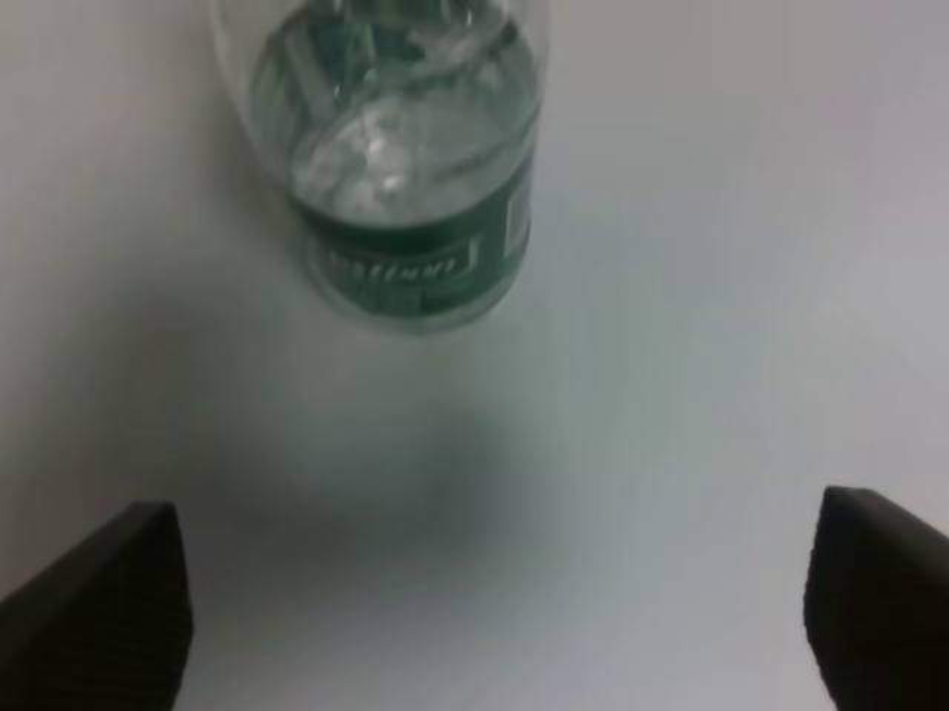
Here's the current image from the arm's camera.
Determine the left-right offset of the bottle seen at 408,165 from the fingertips. Give it in centimetres. It's 1.3 centimetres to the left.
Along the approach direction, how far must the gripper still advance to reach the bottle seen at 408,165, in centimetres? About 6.3 centimetres, forward only.
